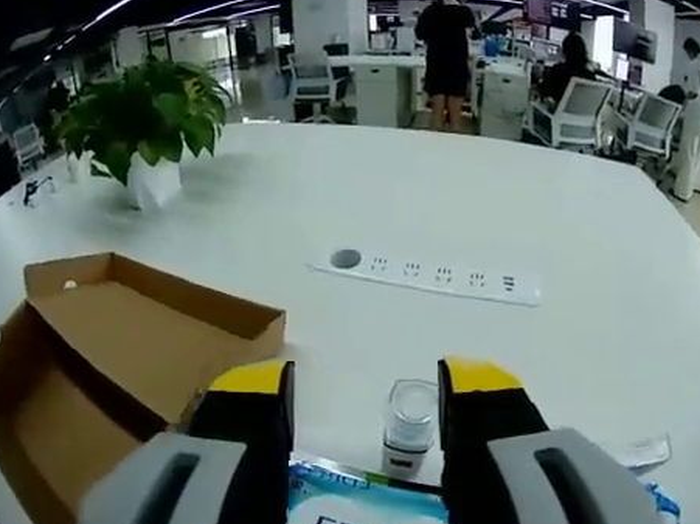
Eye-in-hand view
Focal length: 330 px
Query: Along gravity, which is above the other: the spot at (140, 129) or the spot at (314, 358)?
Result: The spot at (140, 129)
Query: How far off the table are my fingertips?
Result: 15.7 cm
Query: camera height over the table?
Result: 27.3 cm
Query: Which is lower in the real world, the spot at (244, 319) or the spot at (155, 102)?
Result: The spot at (244, 319)
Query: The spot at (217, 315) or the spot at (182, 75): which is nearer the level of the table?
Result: The spot at (217, 315)
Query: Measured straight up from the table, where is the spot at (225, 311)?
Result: 2.9 cm
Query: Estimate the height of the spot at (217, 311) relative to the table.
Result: 2.6 cm
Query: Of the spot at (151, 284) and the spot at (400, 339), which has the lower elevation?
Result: The spot at (400, 339)
